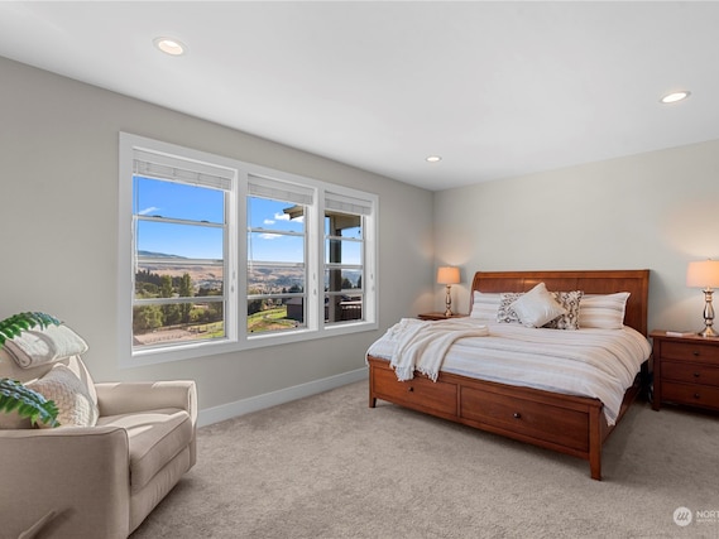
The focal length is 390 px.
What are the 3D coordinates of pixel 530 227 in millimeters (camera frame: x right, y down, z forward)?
(2155, -527, 4857)

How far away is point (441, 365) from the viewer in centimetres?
307

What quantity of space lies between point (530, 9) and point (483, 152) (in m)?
2.18

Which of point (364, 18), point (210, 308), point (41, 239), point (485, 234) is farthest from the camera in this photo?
point (485, 234)

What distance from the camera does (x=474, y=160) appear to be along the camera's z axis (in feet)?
14.2

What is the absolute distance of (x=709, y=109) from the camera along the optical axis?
9.85 ft

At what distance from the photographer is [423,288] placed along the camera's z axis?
18.3 ft

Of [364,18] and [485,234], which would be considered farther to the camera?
[485,234]

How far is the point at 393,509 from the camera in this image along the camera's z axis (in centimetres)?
206

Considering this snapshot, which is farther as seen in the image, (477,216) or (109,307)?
(477,216)

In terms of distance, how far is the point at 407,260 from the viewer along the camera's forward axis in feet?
17.4

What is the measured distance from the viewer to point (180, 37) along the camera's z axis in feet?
6.95

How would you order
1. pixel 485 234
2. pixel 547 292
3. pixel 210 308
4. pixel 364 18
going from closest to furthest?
1. pixel 364 18
2. pixel 210 308
3. pixel 547 292
4. pixel 485 234

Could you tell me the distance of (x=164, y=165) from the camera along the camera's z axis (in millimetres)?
3075

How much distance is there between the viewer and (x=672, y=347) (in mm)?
3451

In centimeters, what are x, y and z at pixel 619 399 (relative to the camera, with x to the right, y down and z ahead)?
(167, 83, 246)

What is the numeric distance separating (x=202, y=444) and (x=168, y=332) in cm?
94

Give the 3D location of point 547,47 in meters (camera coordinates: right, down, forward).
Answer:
(1.08, -1.27, 2.20)

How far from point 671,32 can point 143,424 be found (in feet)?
11.6

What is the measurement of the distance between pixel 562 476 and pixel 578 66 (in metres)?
2.54

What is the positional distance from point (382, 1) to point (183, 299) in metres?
2.60

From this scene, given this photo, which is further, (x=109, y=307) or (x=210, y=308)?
(x=210, y=308)

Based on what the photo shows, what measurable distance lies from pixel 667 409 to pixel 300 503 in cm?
348
